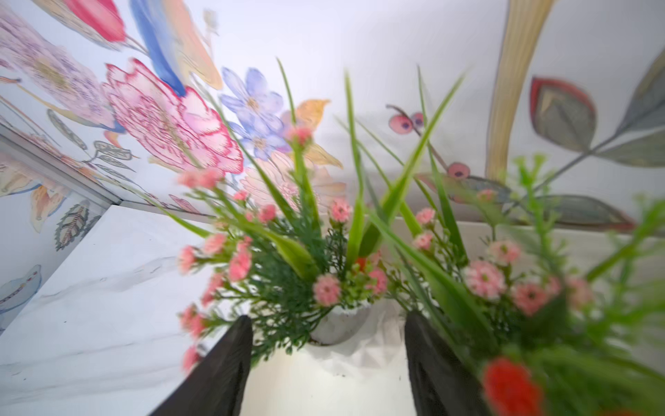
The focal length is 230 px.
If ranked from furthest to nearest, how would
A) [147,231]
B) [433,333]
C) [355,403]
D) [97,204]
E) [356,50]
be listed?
[97,204], [147,231], [355,403], [356,50], [433,333]

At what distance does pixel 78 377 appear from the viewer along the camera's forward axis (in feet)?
0.946

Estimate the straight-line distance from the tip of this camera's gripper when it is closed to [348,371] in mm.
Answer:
127

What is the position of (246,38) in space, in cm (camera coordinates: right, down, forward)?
(-4.2, -8.1, 12.6)

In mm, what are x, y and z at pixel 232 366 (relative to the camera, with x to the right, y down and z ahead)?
(-32, 55, 82)

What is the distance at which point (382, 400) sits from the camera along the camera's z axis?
175 mm

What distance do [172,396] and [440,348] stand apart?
0.075 m

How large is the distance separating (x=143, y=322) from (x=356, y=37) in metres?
0.382

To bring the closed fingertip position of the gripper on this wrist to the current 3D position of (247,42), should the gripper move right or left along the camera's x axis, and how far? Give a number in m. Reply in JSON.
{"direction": "left", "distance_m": 0.043}

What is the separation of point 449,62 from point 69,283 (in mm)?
608

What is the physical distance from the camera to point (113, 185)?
45.7 cm

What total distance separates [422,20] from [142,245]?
0.475 metres

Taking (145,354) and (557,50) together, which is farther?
(145,354)

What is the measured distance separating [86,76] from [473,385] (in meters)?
0.317

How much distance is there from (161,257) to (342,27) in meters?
0.393

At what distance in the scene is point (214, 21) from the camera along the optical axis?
0.125 meters

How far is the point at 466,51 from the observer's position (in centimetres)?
9.8

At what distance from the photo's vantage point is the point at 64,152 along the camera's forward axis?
389mm

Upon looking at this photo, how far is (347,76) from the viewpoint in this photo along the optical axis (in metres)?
0.124

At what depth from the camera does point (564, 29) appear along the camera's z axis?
0.272ft

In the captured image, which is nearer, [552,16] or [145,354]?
[552,16]

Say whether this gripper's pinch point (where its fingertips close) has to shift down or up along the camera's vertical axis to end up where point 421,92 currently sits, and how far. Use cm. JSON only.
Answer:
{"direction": "up", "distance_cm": 10.1}

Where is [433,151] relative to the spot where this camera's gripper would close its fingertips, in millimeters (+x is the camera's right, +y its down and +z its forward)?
(65, -78, 45)

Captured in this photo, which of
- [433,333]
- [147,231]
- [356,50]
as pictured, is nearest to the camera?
[433,333]

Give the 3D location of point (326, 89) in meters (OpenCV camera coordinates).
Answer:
(0.001, -0.059, 0.133)

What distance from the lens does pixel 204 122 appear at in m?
0.197

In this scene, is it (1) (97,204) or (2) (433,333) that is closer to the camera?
(2) (433,333)
